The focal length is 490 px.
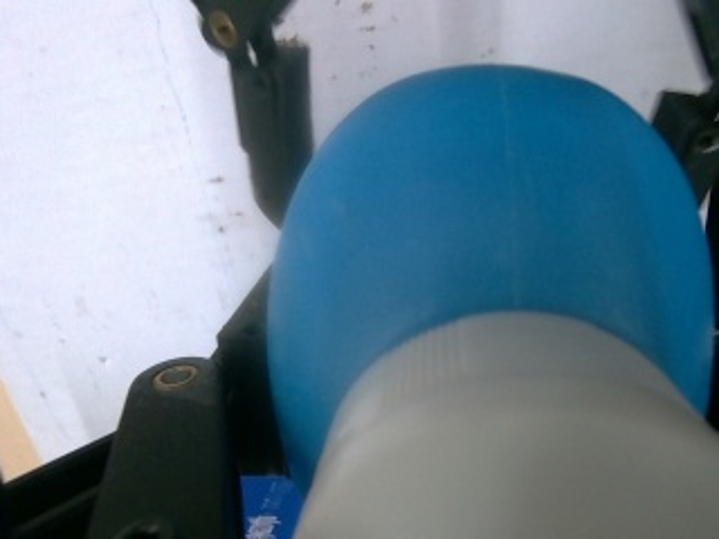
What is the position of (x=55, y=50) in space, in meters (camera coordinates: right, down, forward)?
(-0.172, -0.125, 0.293)

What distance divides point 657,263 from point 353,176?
0.172 ft

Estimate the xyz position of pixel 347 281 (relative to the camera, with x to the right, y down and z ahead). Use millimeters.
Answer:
(-2, 2, 81)

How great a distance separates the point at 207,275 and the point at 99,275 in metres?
0.077

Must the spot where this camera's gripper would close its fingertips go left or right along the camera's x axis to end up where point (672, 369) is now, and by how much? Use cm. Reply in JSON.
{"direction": "right", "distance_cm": 3.0}

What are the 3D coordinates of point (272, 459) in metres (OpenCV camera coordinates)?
(-0.017, 0.037, 0.097)

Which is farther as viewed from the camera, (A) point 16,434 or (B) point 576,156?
(A) point 16,434

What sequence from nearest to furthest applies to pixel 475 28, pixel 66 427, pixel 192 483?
pixel 192 483, pixel 475 28, pixel 66 427

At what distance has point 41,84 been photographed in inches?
11.91

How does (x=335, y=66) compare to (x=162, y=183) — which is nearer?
(x=335, y=66)

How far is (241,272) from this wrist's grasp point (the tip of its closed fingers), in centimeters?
23.7

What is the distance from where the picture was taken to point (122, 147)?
1.014 feet

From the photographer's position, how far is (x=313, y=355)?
8.4 centimetres

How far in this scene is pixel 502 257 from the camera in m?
0.075

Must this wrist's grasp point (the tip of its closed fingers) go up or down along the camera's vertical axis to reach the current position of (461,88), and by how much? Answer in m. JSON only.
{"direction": "up", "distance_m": 0.039}

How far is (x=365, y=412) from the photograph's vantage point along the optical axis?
62 mm

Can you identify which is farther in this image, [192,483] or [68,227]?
[68,227]

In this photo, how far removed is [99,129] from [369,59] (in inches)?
6.64

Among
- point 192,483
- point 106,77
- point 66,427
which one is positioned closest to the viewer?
point 192,483

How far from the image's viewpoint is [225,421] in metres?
0.079

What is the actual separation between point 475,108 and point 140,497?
0.076 m

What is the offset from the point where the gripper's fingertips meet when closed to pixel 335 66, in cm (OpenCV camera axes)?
(-3.3, -11.9, 15.7)

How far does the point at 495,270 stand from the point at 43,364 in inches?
16.28

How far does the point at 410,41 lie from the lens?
25.8 cm

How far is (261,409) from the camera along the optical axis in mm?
97

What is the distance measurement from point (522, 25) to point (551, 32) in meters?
0.016

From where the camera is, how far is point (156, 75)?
0.289 metres
